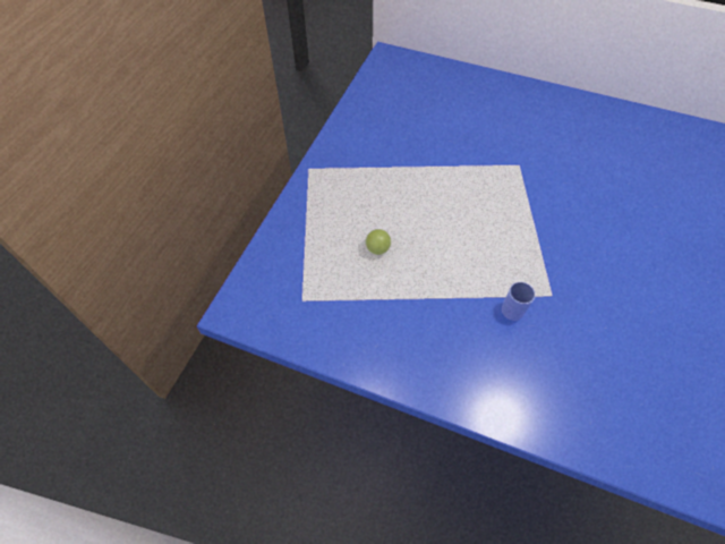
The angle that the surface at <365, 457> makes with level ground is 0°.
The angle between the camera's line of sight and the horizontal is 58°.
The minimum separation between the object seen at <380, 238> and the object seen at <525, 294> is 7.8 in.
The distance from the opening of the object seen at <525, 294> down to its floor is 2.0 in.
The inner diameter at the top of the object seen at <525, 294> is 1.4 in.
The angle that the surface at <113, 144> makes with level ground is 90°.
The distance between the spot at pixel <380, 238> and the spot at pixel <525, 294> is 9.4 in.
